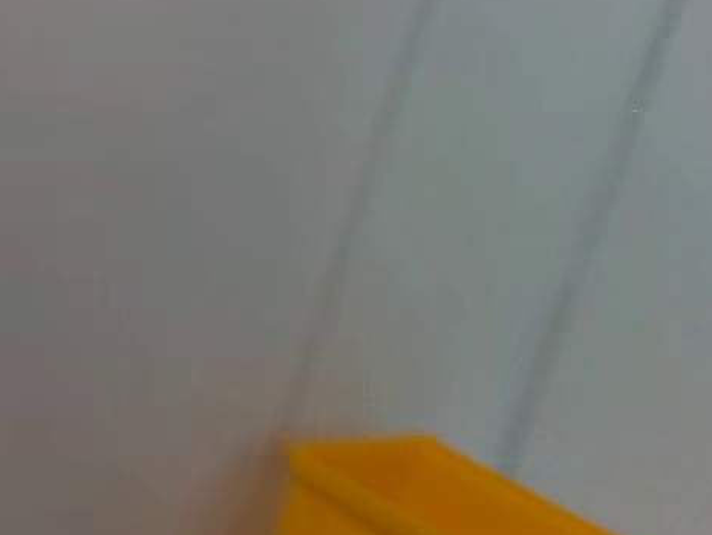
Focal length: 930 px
If you measured straight from the spot at (444, 261) to the spot at (114, 502) with a ruler, what would you get in meters? ~0.285 metres
If you measured straight from the spot at (522, 253) to the spot at (682, 212) with a ruler, what would you get in meters? ~0.212 metres
If you measured straight from the spot at (302, 505) to the spot at (147, 359) with a ruler, what would you get in meters? ~0.128 metres
